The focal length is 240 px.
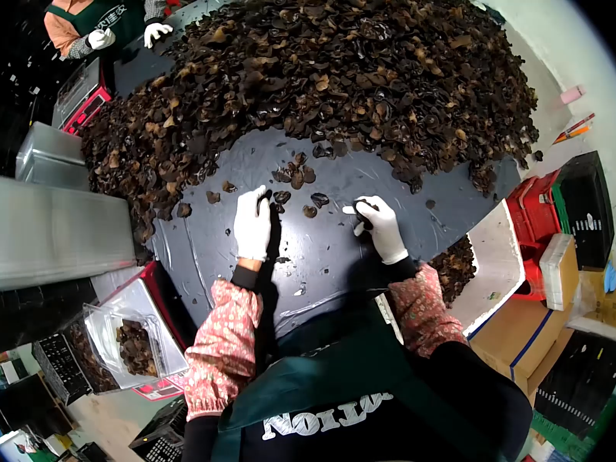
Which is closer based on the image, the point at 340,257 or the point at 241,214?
the point at 241,214

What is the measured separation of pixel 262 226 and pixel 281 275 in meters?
0.14

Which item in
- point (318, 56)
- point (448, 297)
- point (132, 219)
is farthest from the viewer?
point (448, 297)

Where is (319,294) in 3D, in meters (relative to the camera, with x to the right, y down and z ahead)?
(0.025, 0.136, 0.495)

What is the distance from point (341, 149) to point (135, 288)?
1.772ft

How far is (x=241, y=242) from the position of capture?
0.41 m

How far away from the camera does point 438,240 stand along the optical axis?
505 millimetres

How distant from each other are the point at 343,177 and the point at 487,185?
403mm

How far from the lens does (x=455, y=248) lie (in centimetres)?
90.0

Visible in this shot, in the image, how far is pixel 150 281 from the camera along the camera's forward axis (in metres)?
0.42

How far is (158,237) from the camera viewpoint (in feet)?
1.63

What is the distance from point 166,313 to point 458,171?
771mm

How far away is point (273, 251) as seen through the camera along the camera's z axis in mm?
502

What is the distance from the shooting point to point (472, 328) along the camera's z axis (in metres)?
0.64

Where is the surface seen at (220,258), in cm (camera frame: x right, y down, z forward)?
(-19.3, 6.0, 49.7)

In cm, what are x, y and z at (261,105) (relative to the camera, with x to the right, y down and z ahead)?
(-9.7, -27.3, 45.2)

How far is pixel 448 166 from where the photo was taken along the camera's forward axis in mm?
497

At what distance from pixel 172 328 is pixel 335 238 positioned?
1.299 feet

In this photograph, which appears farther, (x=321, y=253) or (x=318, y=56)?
(x=321, y=253)

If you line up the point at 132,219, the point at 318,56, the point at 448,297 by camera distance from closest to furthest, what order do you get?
the point at 318,56, the point at 132,219, the point at 448,297

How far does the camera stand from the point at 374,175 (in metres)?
0.51

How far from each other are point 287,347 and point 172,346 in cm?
24.4

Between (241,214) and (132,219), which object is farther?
(132,219)
